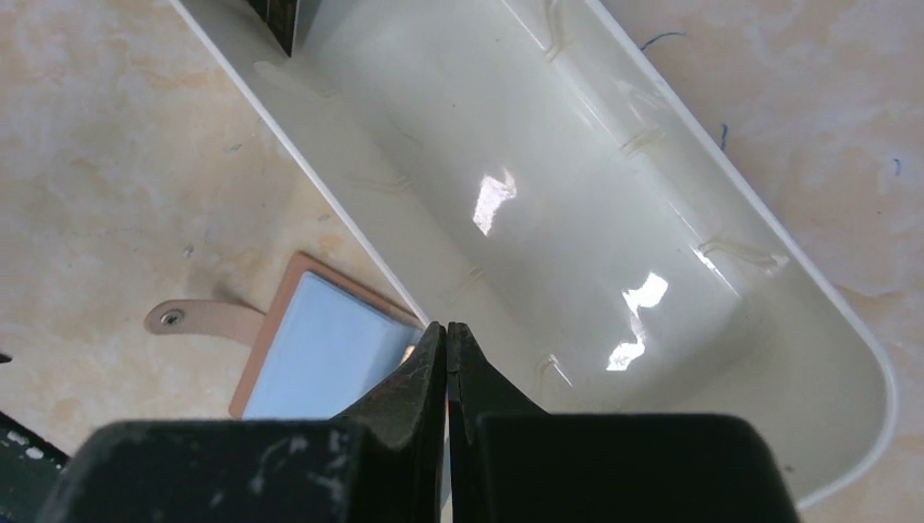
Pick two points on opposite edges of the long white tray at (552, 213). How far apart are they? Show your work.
True size ≈ 14.5 cm
Edges: (420, 316), (680, 104)
Size in pixels = sqrt((680 - 420)^2 + (316 - 104)^2) = 335 px
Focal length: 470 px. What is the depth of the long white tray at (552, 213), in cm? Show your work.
Depth = focal length * true size / size in pixels = 470 * 14.5 / 335 = 20.3 cm
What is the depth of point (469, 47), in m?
0.215
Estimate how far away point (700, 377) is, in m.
0.213
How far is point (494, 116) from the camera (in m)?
0.218
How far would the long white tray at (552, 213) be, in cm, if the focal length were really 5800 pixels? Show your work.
Depth = focal length * true size / size in pixels = 5800 * 14.5 / 335 = 251.0 cm
